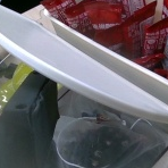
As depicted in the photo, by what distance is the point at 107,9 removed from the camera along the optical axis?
0.579 feet

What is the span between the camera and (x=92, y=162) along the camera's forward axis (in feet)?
0.494

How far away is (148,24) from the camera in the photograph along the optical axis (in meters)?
0.171

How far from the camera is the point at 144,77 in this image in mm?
140

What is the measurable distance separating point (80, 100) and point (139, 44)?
60 millimetres

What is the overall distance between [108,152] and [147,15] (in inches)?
3.70

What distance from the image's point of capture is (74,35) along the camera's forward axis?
0.609 ft

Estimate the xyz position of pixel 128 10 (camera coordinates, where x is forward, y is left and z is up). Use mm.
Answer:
(194, -36, 59)

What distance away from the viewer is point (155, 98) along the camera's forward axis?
0.463 feet

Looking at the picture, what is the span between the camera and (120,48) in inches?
7.19

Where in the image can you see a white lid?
[44, 53]

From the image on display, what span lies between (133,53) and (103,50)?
34 mm

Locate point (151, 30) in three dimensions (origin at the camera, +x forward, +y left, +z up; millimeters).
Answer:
(151, -43, 34)

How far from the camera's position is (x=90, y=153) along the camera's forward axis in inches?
6.05

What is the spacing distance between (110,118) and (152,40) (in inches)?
2.30
